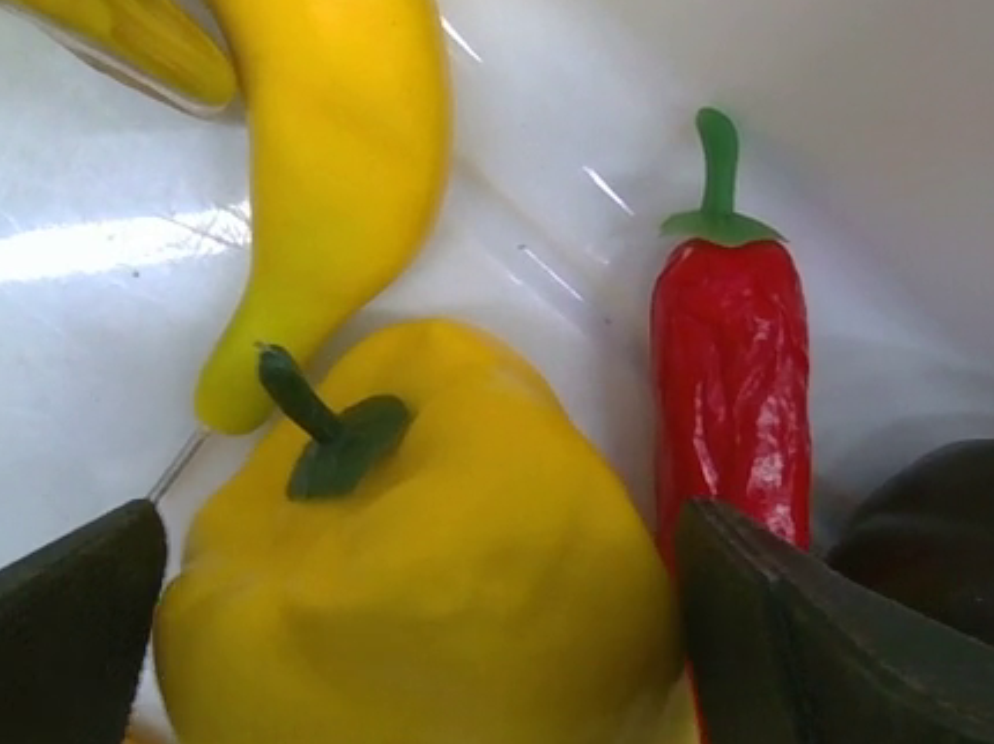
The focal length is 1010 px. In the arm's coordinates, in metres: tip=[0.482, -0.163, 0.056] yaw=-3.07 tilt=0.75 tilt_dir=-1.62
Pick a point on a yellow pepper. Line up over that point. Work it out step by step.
Yellow pepper: at (449, 569)
Going straight down, the gripper lands at: (417, 520)
Error right in the image ≈ 0.000 m
Error up in the image ≈ 0.004 m
Image right, in the arm's axes = (cos(yaw), sin(yaw)) = (cos(-3.07), sin(-3.07)) = (-0.997, -0.072)
Image up, in the arm's axes = (-sin(yaw), cos(yaw)) = (0.072, -0.997)
Move = error right × image right + error up × image up = 0.000 × (-0.997, -0.072) + 0.004 × (0.072, -0.997) = (0.000, -0.004) m
Target = tip + move = (0.482, -0.163) + (0.000, -0.004) = (0.482, -0.167) m
Length of the move = √(0.000² + (-0.004)²) = 0.004 m
Already lined up (within 0.02 m)? 0.004 < 0.02, so yes
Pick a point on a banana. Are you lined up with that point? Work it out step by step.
Banana: at (345, 38)
Going straight down, the gripper lands at: (417, 520)
Error right in the image ≈ -0.010 m
Error up in the image ≈ 0.069 m
Image right, in the arm's axes = (cos(yaw), sin(yaw)) = (cos(-3.07), sin(-3.07)) = (-0.997, -0.072)
Image up, in the arm's axes = (-sin(yaw), cos(yaw)) = (0.072, -0.997)
Move = error right × image right + error up × image up = -0.010 × (-0.997, -0.072) + 0.069 × (0.072, -0.997) = (0.015, -0.068) m
Target = tip + move = (0.482, -0.163) + (0.015, -0.068) = (0.497, -0.231) m
Length of the move = √(0.015² + (-0.068)²) = 0.070 m
Lined up (within 0.02 m)? 0.070 ≥ 0.02, so no
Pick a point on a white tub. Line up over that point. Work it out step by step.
White tub: at (983, 86)
Going straight down, the gripper lands at: (417, 520)
Error right in the image ≈ 0.107 m
Error up in the image ≈ 0.072 m
Image right, in the arm's axes = (cos(yaw), sin(yaw)) = (cos(-3.07), sin(-3.07)) = (-0.997, -0.072)
Image up, in the arm's axes = (-sin(yaw), cos(yaw)) = (0.072, -0.997)
Move = error right × image right + error up × image up = 0.107 × (-0.997, -0.072) + 0.072 × (0.072, -0.997) = (-0.101, -0.079) m
Target = tip + move = (0.482, -0.163) + (-0.101, -0.079) = (0.381, -0.242) m
Length of the move = √((-0.101)² + (-0.079)²) = 0.128 m
Already lined up (within 0.02 m)? 0.128 ≥ 0.02, so no
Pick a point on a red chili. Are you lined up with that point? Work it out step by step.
Red chili: at (729, 373)
Going straight down, the gripper lands at: (417, 520)
Error right in the image ≈ 0.050 m
Error up in the image ≈ 0.022 m
Image right, in the arm's axes = (cos(yaw), sin(yaw)) = (cos(-3.07), sin(-3.07)) = (-0.997, -0.072)
Image up, in the arm's axes = (-sin(yaw), cos(yaw)) = (0.072, -0.997)
Move = error right × image right + error up × image up = 0.050 × (-0.997, -0.072) + 0.022 × (0.072, -0.997) = (-0.048, -0.026) m
Target = tip + move = (0.482, -0.163) + (-0.048, -0.026) = (0.434, -0.189) m
Length of the move = √((-0.048)² + (-0.026)²) = 0.055 m
Lined up (within 0.02 m)? 0.055 ≥ 0.02, so no
